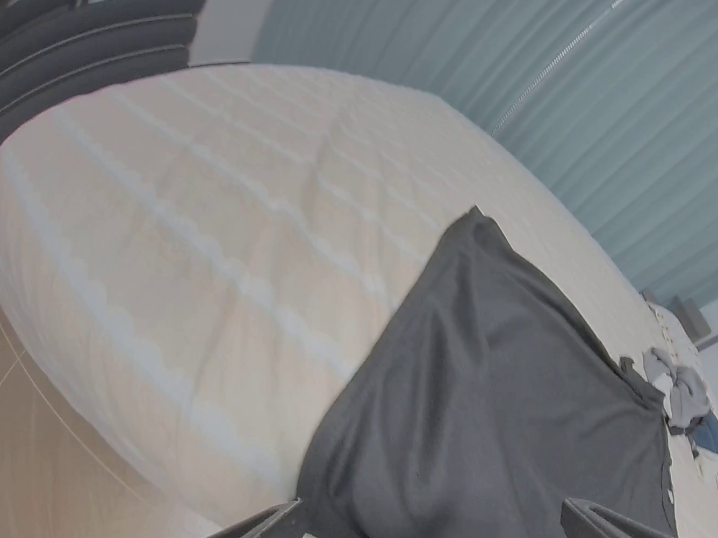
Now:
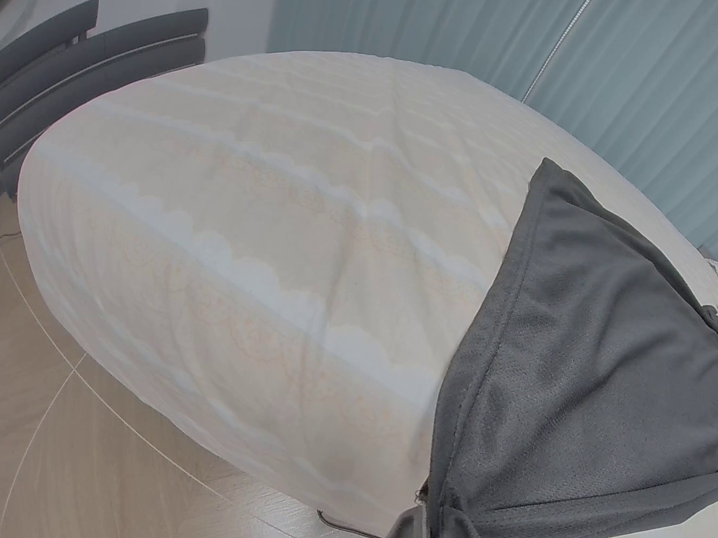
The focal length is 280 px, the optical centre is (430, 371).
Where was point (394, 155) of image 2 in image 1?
[297, 217]
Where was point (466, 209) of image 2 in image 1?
[350, 277]
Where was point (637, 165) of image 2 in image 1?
[591, 207]
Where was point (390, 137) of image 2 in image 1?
[301, 193]
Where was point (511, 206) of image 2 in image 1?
[405, 270]
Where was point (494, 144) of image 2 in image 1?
[420, 192]
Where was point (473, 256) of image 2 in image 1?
[337, 332]
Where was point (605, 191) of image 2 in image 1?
[539, 238]
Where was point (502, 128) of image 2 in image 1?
[441, 171]
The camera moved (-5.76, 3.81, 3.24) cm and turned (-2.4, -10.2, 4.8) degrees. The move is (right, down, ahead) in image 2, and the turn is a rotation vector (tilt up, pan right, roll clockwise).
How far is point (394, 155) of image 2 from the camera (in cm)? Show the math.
In image 1: (297, 217)
Lens distortion: too large to triangulate
Estimated depth ≈ 18.3 cm
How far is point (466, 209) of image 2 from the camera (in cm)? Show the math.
In image 1: (350, 277)
Lens distortion: too large to triangulate
Estimated depth ≈ 18.4 cm
